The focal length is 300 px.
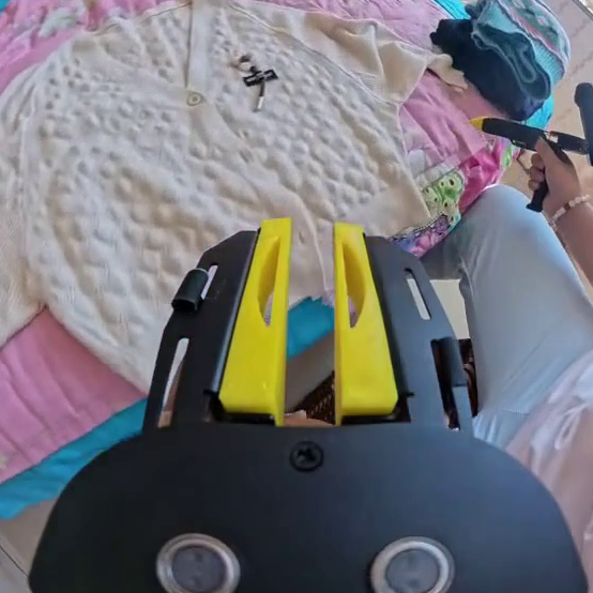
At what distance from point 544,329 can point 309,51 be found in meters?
0.60

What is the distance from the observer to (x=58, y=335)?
0.28m

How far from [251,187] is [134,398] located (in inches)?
11.13

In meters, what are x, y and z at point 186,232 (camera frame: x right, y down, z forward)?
(-0.123, -0.067, 0.321)

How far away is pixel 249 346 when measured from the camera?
7.9cm

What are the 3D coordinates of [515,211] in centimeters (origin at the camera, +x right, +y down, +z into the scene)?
(40.4, -13.6, 45.0)

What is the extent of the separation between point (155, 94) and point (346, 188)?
0.31m

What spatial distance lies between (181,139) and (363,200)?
26.0 cm

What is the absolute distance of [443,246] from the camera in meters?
0.56

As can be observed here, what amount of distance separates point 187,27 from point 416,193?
0.51m

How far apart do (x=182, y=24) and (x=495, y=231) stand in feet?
2.31

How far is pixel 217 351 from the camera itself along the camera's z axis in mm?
77

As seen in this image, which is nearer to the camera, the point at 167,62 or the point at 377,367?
the point at 377,367

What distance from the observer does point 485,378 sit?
0.41m

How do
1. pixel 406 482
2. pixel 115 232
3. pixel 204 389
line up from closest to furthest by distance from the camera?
pixel 406 482, pixel 204 389, pixel 115 232

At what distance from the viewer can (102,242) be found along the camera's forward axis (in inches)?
11.31

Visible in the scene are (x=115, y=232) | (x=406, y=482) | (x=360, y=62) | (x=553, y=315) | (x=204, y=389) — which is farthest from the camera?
(x=360, y=62)

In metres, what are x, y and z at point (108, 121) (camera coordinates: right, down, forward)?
(-0.267, -0.221, 0.322)

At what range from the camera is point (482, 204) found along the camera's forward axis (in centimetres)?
49.7

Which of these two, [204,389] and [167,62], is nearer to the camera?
[204,389]

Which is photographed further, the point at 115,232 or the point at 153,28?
the point at 153,28

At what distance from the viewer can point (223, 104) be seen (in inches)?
14.38

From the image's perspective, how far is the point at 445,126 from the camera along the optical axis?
0.47m
